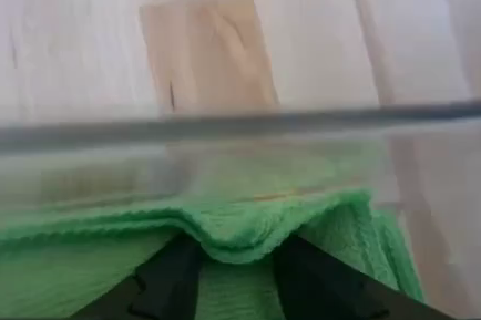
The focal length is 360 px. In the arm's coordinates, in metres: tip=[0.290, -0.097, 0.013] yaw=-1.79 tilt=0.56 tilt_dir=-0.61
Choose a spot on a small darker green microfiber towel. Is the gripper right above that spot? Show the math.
Small darker green microfiber towel: at (235, 228)
Spot straight below the gripper: (236, 245)
Offset right in the image ~ -0.003 m
Offset up in the image ~ 0.004 m
Image right, in the arm's axes = (cos(yaw), sin(yaw)) = (cos(-1.79), sin(-1.79)) = (-0.217, -0.976)
Image up, in the arm's axes = (-sin(yaw), cos(yaw)) = (0.976, -0.217)
Move = offset right * image right + offset up * image up = -0.003 * (-0.217, -0.976) + 0.004 * (0.976, -0.217) = (0.005, 0.002) m
New position = tip + move = (0.290, -0.097) + (0.005, 0.002) = (0.295, -0.095) m
Distance to move = sqrt(0.005**2 + 0.002**2) = 0.005 m
Lined up (within 0.02 m)? 0.005 < 0.02, so yes
